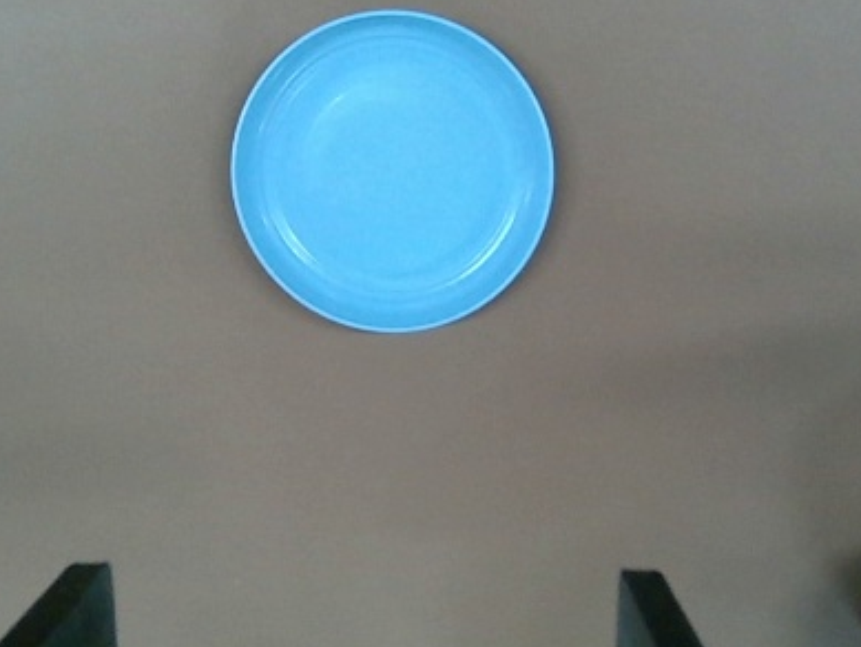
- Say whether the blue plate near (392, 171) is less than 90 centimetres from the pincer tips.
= Yes
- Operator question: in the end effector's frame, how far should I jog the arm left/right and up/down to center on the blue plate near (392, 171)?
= 1.0 centimetres left and 8.2 centimetres up
